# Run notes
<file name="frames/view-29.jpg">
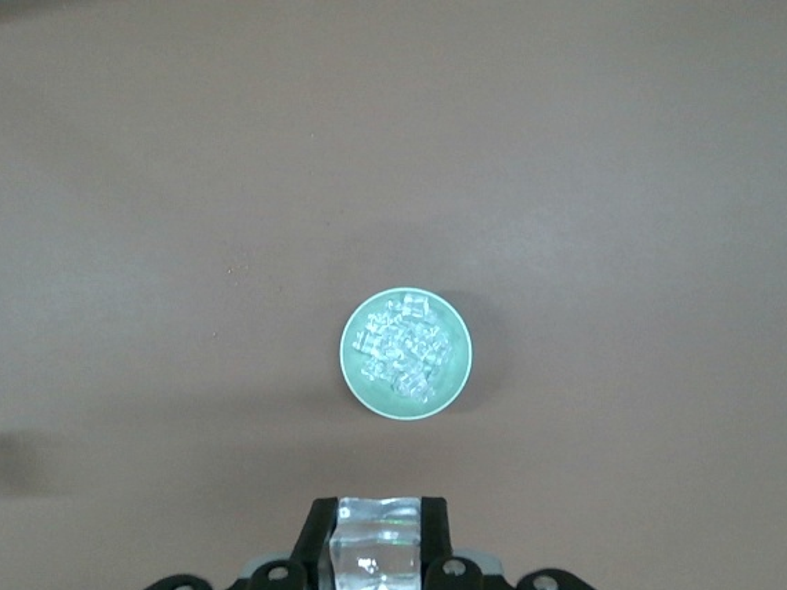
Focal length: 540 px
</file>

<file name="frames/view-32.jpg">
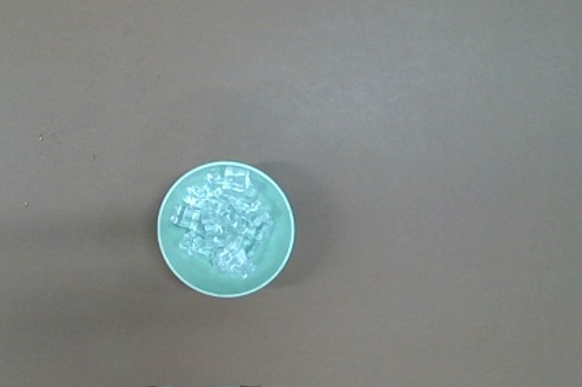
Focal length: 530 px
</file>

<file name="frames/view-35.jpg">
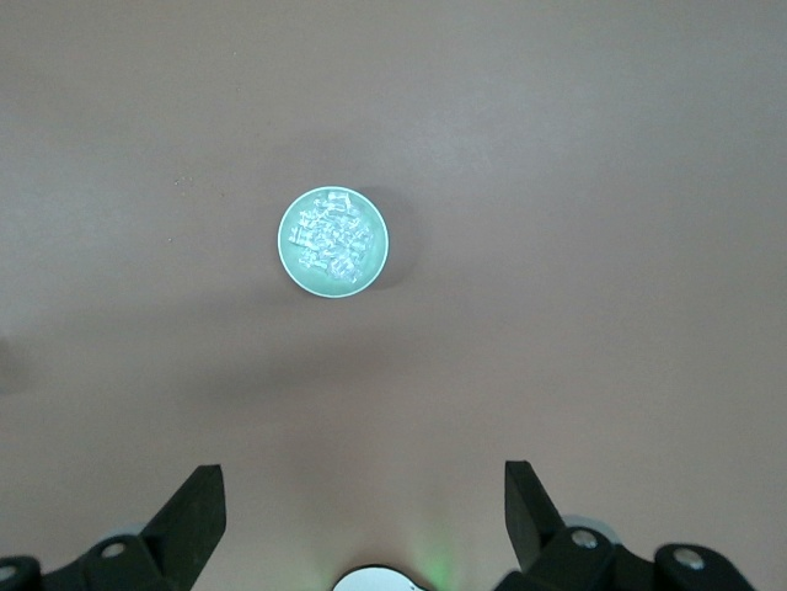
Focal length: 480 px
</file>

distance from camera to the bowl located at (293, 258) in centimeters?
59.9 centimetres.
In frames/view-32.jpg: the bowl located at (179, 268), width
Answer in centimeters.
13.6 centimetres.
